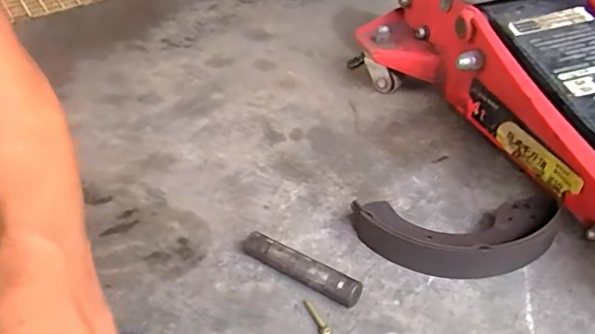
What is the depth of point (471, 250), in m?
0.46
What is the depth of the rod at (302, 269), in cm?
47.1
